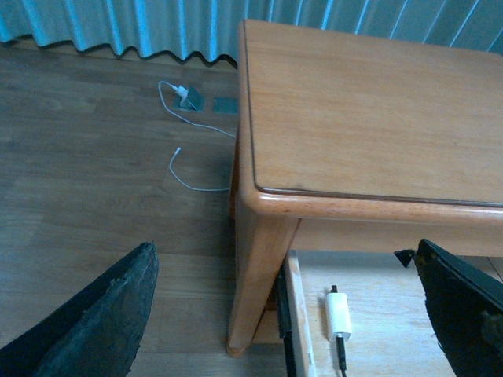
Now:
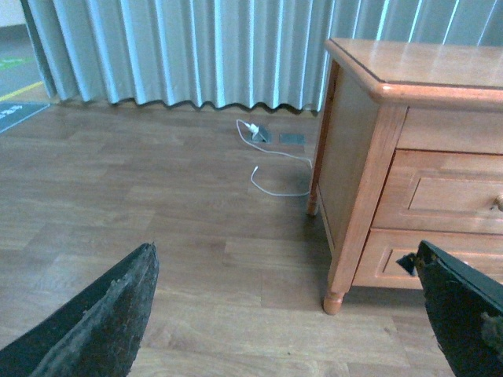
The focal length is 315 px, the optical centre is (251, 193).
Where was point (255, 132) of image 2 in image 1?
[183, 96]
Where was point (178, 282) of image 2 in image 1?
hidden
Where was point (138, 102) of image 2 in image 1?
[38, 43]
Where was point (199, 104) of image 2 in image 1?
[119, 52]
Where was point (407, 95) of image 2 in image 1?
[295, 210]
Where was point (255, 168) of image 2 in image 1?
[177, 150]
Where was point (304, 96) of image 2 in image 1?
hidden
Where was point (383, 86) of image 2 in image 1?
[262, 197]
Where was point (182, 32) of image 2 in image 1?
out of view
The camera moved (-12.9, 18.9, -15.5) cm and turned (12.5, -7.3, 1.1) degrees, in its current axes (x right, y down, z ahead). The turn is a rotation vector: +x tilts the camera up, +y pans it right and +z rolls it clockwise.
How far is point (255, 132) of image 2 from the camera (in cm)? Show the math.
In image 1: (183, 96)
Lens distortion: small
With the camera's turn undone = (183, 96) rotated by (-12.5, 7.3, -1.1) degrees = (225, 170)
Parallax in y = 170 - 132 = 38 px
Pixels from centre = 170 - 193 = -23 px
Depth = (focal length × move down - pixels from centre × move ahead) / parallax = (315 × 18.9 - (-23) × (-15.5)) / 38 = (5953.5 - 356.5) / 38 = 5597 / 38 = 147.3 cm
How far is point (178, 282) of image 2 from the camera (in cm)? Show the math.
In image 1: hidden, so can't triangulate
Estimated depth ≈ 76.4 cm
